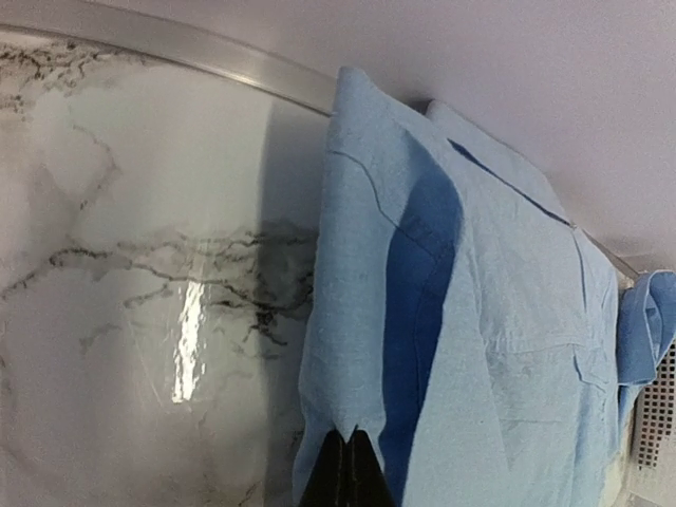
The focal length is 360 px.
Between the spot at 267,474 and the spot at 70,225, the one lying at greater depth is the spot at 267,474.
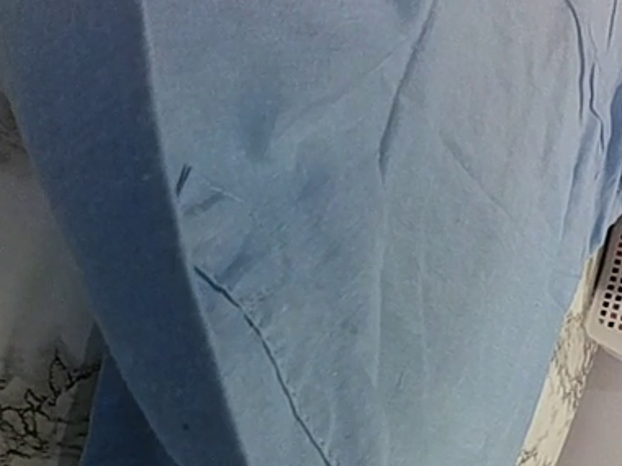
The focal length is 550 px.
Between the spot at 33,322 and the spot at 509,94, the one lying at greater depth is the spot at 509,94.
